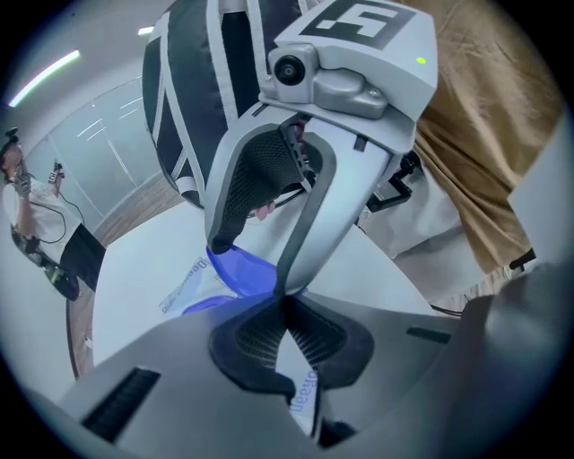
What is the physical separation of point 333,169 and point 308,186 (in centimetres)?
18.5

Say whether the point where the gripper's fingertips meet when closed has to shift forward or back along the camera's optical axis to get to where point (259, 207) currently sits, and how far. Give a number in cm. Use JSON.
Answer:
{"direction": "forward", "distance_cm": 2.3}

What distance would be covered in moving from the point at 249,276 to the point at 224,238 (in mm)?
40

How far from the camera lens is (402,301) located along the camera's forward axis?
0.137 meters

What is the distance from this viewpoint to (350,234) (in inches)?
8.37

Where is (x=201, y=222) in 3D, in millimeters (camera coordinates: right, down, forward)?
(-175, -11, 254)

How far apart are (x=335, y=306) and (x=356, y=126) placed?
0.107m

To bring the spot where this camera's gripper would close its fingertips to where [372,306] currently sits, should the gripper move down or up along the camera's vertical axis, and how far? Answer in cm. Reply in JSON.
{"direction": "down", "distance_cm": 4.7}

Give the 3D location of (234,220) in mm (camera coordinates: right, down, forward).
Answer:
(-44, -6, 113)

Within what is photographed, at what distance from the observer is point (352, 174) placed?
2.92 inches

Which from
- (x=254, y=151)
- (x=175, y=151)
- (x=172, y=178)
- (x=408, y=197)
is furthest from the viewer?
(x=408, y=197)

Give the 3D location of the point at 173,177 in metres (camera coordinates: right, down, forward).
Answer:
(-0.186, -0.083, 0.178)

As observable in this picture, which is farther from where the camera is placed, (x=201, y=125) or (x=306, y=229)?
(x=201, y=125)

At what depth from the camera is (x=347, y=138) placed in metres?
0.074

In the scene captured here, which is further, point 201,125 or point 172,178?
point 172,178

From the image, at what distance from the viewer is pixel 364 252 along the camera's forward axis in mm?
190

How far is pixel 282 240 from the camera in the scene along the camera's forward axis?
0.213 meters

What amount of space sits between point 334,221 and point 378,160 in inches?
1.88

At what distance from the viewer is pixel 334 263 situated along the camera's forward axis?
18.5cm

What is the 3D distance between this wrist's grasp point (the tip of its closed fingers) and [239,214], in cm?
8.2

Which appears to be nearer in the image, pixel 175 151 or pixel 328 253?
pixel 328 253

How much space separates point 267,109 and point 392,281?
0.254 metres

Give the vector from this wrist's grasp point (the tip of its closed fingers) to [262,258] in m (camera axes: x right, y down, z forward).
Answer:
(-0.043, -0.008, 0.087)

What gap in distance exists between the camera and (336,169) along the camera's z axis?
7.7cm

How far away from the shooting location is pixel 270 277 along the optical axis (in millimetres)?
114

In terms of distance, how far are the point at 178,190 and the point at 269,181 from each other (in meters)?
0.179

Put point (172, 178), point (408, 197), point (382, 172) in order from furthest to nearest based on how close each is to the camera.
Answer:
point (408, 197), point (172, 178), point (382, 172)
